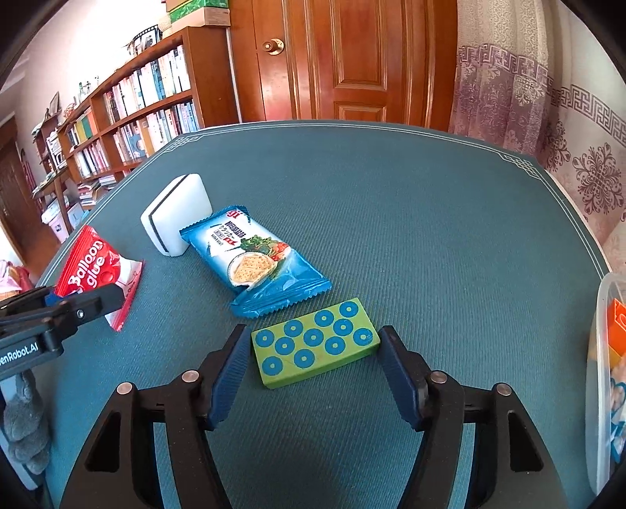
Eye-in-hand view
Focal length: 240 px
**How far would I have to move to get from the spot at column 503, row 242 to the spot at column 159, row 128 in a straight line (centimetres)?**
122.6 cm

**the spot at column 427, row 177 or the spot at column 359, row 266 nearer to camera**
the spot at column 359, row 266

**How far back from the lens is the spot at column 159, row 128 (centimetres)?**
79.4 cm

